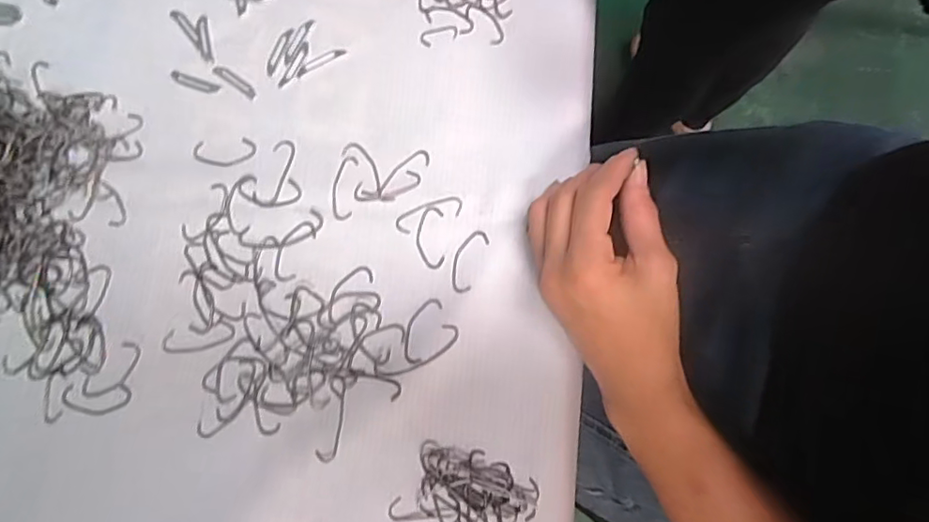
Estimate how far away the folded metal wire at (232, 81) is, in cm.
35.8
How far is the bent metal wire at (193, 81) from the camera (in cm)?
35.8
